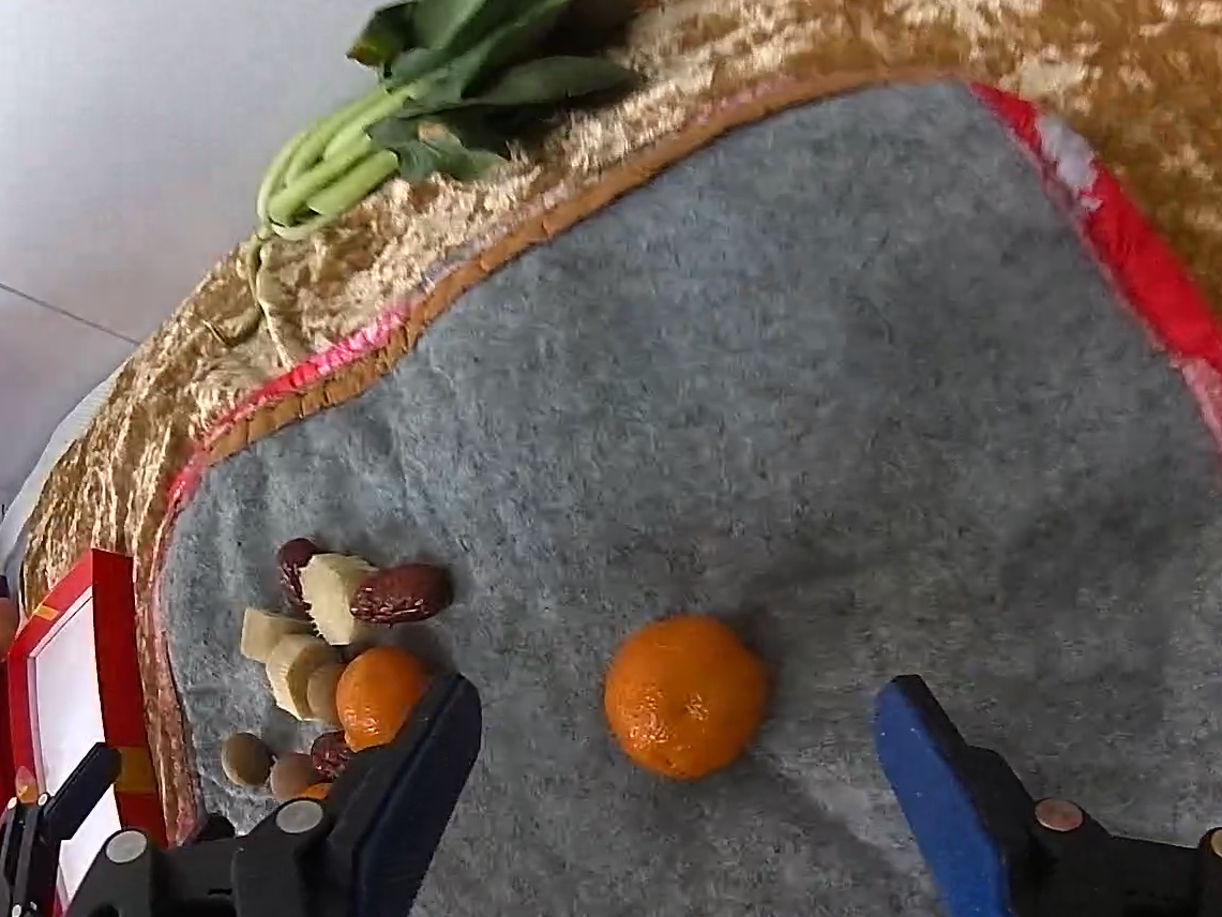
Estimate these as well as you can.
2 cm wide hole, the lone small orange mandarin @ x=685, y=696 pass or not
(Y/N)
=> N
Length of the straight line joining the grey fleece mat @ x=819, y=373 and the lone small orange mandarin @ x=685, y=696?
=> 7.8 cm
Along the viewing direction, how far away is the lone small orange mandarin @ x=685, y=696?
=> 13.5 cm
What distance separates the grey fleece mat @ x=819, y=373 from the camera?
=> 14.8 cm
